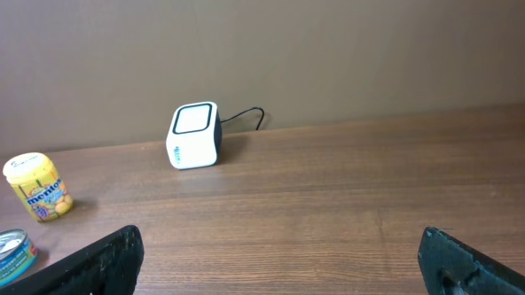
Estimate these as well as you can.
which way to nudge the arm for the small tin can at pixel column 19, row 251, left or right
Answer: For the small tin can at pixel column 19, row 251, it's left.
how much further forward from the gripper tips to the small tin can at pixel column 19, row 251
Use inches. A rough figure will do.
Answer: 7 inches in the pointing direction.
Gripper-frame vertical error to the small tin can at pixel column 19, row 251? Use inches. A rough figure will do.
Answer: In the gripper's own frame, the vertical correction needed to align with the small tin can at pixel column 19, row 251 is 8 inches down.
